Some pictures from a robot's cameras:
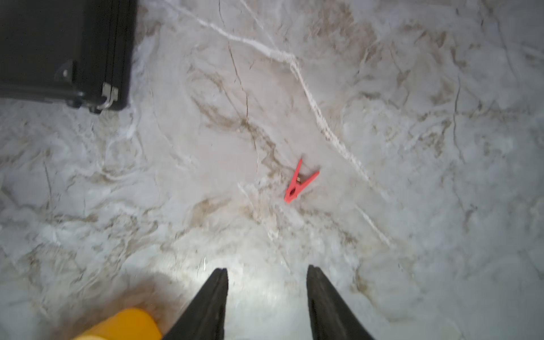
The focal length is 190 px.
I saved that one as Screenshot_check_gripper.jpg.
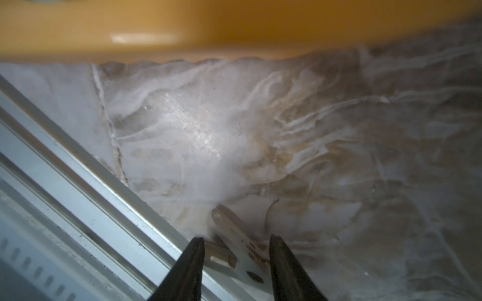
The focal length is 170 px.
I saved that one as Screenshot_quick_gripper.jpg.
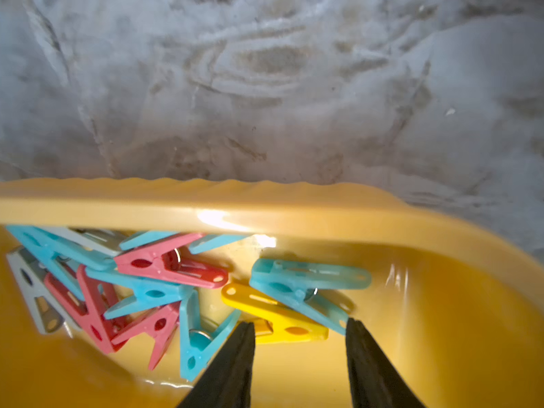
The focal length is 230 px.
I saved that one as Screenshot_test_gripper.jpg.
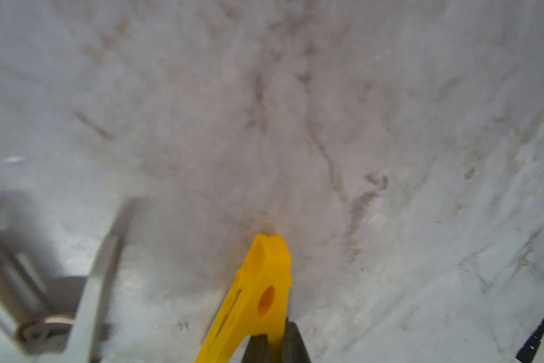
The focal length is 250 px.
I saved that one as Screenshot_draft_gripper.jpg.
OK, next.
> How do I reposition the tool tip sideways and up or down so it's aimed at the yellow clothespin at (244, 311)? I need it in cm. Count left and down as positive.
1.0, -2.4
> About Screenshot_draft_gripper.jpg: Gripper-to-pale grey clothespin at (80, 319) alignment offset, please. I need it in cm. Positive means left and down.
4.9, -3.3
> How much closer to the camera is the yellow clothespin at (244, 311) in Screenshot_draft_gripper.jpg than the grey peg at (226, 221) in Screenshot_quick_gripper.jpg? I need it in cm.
2.3
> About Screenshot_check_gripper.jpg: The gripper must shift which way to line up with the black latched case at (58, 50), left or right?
left
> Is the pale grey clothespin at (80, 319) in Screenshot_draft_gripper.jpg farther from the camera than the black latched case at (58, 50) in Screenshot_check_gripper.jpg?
no
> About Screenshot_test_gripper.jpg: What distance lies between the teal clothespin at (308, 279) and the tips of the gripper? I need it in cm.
2.1
